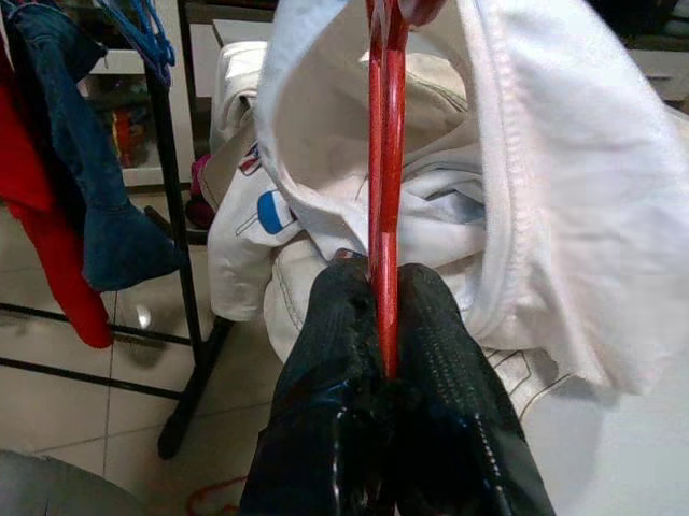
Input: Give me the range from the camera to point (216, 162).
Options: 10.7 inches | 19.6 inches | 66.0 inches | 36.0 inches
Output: 19.6 inches
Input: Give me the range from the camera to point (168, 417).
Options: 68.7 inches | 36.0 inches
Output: 36.0 inches
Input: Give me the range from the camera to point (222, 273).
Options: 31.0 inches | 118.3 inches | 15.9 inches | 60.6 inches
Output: 15.9 inches
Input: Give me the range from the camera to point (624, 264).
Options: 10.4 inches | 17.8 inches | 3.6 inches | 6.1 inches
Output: 6.1 inches
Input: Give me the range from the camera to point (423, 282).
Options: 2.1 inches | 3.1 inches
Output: 3.1 inches
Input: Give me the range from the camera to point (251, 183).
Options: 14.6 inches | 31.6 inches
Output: 14.6 inches
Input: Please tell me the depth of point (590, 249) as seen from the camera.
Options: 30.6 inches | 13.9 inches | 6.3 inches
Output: 6.3 inches
